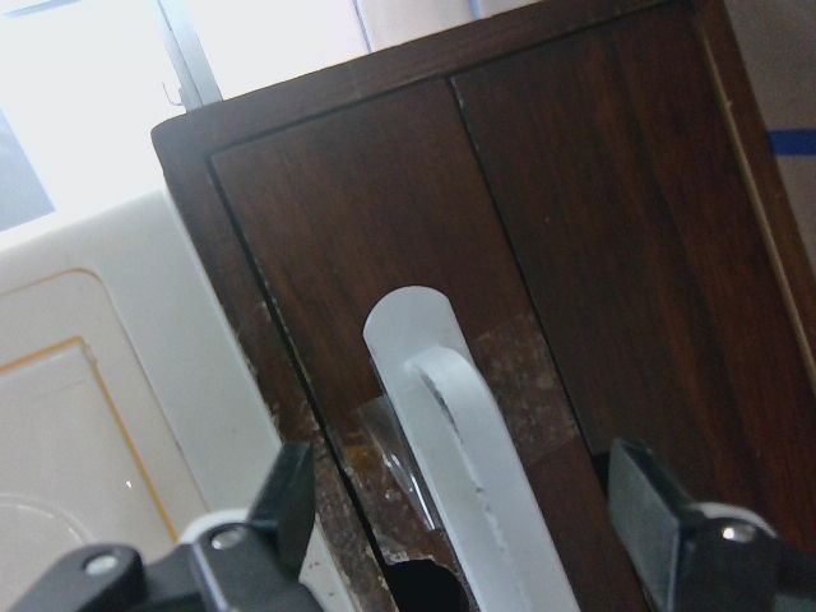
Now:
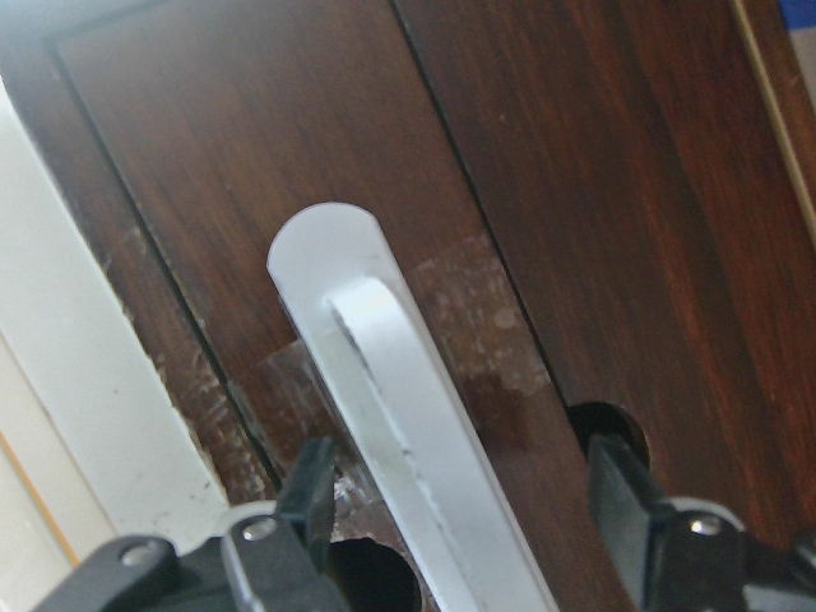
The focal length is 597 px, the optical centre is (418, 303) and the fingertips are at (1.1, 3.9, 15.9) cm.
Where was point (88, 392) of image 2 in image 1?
[213, 431]
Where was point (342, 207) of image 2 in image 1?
[423, 290]
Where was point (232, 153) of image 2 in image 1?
[340, 244]
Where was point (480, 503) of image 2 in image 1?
[533, 531]
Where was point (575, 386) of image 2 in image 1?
[598, 438]
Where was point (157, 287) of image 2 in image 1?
[276, 349]
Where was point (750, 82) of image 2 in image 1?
[743, 195]
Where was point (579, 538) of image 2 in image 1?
[598, 564]
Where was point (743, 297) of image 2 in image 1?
[736, 369]
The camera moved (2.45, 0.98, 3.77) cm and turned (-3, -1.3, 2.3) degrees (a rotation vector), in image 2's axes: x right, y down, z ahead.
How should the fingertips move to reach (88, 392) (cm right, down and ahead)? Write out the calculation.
Same point in image 1: (213, 431)
Lens distortion: small
With the camera's turn undone = (213, 431) rotated by (3, 1.3, -2.3) degrees = (235, 406)
Shift in x = 235 - 88 = 147 px
Pixels from centre = 235 - 418 = -183 px
Depth = (focal length * move right - pixels from centre * move ahead) / shift = (597 * 2.45 - (-183) * 3.77) / 147 = (1462.65 - (-689.91)) / 147 = 2152.56 / 147 = 14.6 cm
Right of the camera = (x - centre x) * depth / focal length = (88 - 418) * 14.6 / 597 = -8.1 cm
Down from the camera = (y - centre y) * depth / focal length = (392 - 303) * 14.6 / 597 = 2.2 cm
Offset = (right, down, depth) - fingertips = (-8.1, 2.2, 14.6) - (1.1, 3.9, 15.9) = (-9.2, -1.7, -1.3) cm
Between the fingers? no
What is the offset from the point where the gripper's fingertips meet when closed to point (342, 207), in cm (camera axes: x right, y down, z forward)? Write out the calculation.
Same point in image 1: (423, 290)
Lens distortion: small
With the camera's turn undone = (423, 290) rotated by (3, 1.3, -2.3) degrees = (435, 258)
Shift in x = 435 - 342 = 93 px
Pixels from centre = 435 - 418 = 17 px
Depth = (focal length * move right - pixels from centre * move ahead) / shift = (597 * 2.45 - 17 * 3.77) / 93 = (1462.65 - 64.09) / 93 = 1398.56 / 93 = 15.0 cm
Right of the camera = (x - centre x) * depth / focal length = (342 - 418) * 15.0 / 597 = -1.9 cm
Down from the camera = (y - centre y) * depth / focal length = (207 - 303) * 15.0 / 597 = -2.4 cm
Offset = (right, down, depth) - fingertips = (-1.9, -2.4, 15.0) - (1.1, 3.9, 15.9) = (-3.0, -6.3, -0.9) cm
Between the fingers? no
